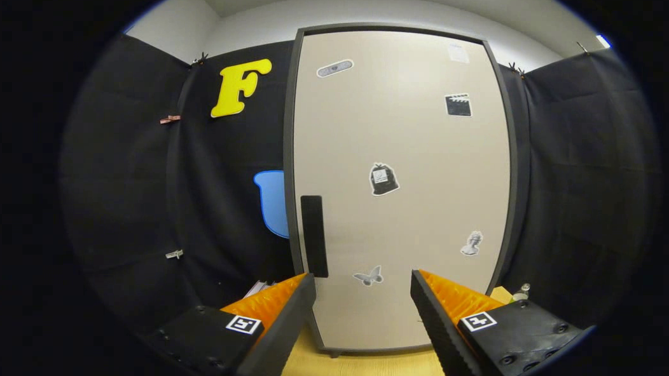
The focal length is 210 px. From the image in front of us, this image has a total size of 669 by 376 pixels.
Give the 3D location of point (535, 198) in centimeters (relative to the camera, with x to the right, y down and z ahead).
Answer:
(95.3, 6.2, 65.2)

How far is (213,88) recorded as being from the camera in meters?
0.76

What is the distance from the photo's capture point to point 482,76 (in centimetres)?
23.9

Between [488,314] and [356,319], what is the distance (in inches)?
14.06

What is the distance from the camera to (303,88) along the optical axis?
0.30 meters

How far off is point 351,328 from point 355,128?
432 millimetres

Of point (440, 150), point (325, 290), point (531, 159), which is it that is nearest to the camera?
point (440, 150)

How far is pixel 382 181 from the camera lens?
293mm

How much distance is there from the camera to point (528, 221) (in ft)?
2.23

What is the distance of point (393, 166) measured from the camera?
0.943 feet

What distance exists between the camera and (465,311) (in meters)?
0.07

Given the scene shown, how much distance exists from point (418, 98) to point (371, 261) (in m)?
0.30

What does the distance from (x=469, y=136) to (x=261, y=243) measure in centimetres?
82.0

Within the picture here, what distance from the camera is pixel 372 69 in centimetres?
27.8

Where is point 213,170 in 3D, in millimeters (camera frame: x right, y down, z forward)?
(-524, -83, 785)

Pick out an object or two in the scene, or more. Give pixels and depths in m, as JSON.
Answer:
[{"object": "butterfly sticker", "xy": [369, 278], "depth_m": 0.313}, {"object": "clapperboard sticker", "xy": [458, 104], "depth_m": 0.257}, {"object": "small bust sticker", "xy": [472, 243], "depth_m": 0.275}, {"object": "dark bag-shaped sticker", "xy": [384, 178], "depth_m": 0.292}, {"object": "dark vertical handle", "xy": [313, 235], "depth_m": 0.321}]

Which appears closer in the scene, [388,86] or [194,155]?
[388,86]

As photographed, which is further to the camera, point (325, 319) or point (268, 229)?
point (268, 229)
